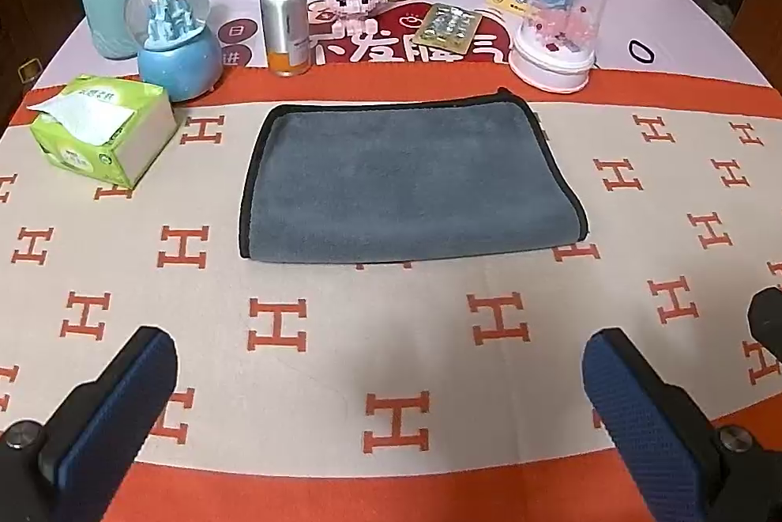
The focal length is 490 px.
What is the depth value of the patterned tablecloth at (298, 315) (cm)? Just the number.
36.9
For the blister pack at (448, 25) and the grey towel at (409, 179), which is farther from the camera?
blister pack
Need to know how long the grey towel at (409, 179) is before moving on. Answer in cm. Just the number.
29.7
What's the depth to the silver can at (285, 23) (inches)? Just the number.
19.9
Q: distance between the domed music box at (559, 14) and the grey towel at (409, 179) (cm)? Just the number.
26.1
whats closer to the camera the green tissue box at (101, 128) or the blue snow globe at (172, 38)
green tissue box
